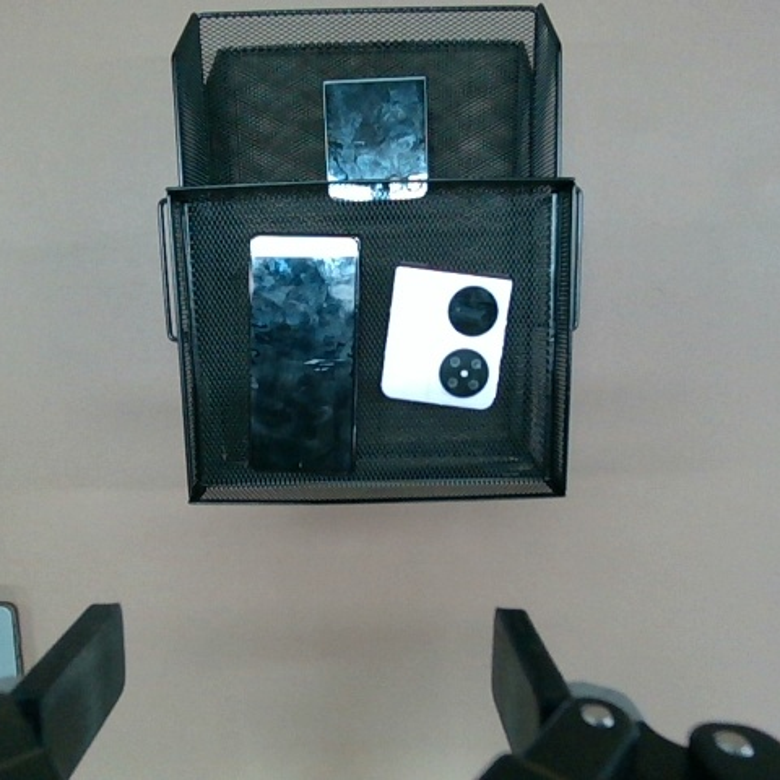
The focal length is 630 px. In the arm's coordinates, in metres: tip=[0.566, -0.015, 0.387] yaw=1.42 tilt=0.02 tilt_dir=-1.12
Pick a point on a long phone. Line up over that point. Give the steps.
Long phone: pixel (304, 355)
Going straight down, the gripper lands at: (342, 430)
Gap right in the picture ~ -0.025 m
Gap up in the picture ~ 0.051 m
Picture right, in the arm's axes = (cos(yaw), sin(yaw)) = (cos(1.42), sin(1.42)) = (0.150, 0.989)
Picture up, in the arm's axes = (-sin(yaw), cos(yaw)) = (-0.989, 0.150)
Move = gap right * picture right + gap up * picture up = -0.025 * (0.150, 0.989) + 0.051 * (-0.989, 0.150) = (-0.054, -0.017) m
Target = tip + move = (0.566, -0.015) + (-0.054, -0.017) = (0.512, -0.032) m
Distance to move = sqrt((-0.054)**2 + (-0.017)**2) = 0.057 m
Already lined up (within 0.02 m)? 0.057 >= 0.02, so no
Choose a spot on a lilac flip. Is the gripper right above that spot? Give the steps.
Lilac flip: pixel (446, 337)
Going straight down, the gripper lands at: (342, 430)
Gap right in the picture ~ 0.067 m
Gap up in the picture ~ 0.063 m
Picture right, in the arm's axes = (cos(yaw), sin(yaw)) = (cos(1.42), sin(1.42)) = (0.150, 0.989)
Picture up, in the arm's axes = (-sin(yaw), cos(yaw)) = (-0.989, 0.150)
Move = gap right * picture right + gap up * picture up = 0.067 * (0.150, 0.989) + 0.063 * (-0.989, 0.150) = (-0.052, 0.076) m
Target = tip + move = (0.566, -0.015) + (-0.052, 0.076) = (0.514, 0.061) m
Distance to move = sqrt((-0.052)**2 + 0.076**2) = 0.092 m
Lined up (within 0.02 m)? 0.092 >= 0.02, so no
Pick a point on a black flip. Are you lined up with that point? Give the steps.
Black flip: pixel (374, 140)
Going straight down, the gripper lands at: (342, 430)
Gap right in the picture ~ 0.024 m
Gap up in the picture ~ 0.201 m
Picture right, in the arm's axes = (cos(yaw), sin(yaw)) = (cos(1.42), sin(1.42)) = (0.150, 0.989)
Picture up, in the arm's axes = (-sin(yaw), cos(yaw)) = (-0.989, 0.150)
Move = gap right * picture right + gap up * picture up = 0.024 * (0.150, 0.989) + 0.201 * (-0.989, 0.150) = (-0.195, 0.054) m
Target = tip + move = (0.566, -0.015) + (-0.195, 0.054) = (0.371, 0.039) m
Distance to move = sqrt((-0.195)**2 + 0.054**2) = 0.202 m
Lined up (within 0.02 m)? 0.202 >= 0.02, so no
